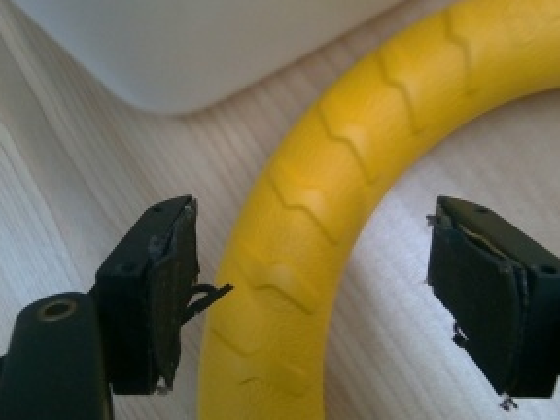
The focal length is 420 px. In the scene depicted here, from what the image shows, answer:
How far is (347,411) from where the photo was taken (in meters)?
0.151

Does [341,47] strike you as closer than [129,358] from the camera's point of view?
No

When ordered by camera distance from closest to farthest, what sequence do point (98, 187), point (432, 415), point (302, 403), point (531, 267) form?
point (531, 267)
point (302, 403)
point (432, 415)
point (98, 187)

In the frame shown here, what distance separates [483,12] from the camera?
130mm

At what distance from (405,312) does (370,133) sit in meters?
0.070

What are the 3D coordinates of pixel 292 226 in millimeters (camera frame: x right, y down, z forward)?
(4, 5, 124)

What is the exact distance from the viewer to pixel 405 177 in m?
0.163

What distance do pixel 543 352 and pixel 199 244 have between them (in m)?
0.120

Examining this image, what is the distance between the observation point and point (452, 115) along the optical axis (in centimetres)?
13.5

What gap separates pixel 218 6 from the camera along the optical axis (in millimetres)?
138

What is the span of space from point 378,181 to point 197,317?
3.27 inches

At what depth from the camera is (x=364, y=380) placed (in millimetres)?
153

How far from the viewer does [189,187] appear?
168 millimetres

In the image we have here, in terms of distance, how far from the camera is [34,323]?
0.063 metres

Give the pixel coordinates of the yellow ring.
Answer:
(321,203)

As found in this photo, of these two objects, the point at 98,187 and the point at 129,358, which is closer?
the point at 129,358

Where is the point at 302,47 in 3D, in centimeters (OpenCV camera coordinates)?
(0.9, -6.4, 16.4)

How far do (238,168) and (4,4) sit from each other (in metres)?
0.136
